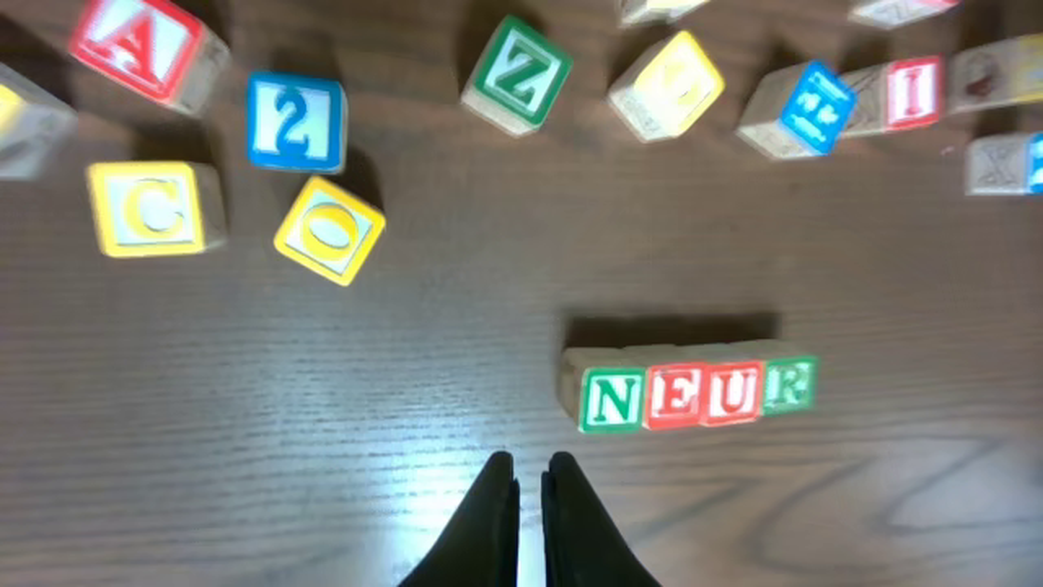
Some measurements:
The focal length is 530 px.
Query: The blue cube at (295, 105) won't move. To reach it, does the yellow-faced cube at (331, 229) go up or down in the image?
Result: up
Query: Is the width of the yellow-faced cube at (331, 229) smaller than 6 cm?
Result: yep
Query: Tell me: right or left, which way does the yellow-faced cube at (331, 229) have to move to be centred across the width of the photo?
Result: right
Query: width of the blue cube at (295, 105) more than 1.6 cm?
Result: yep
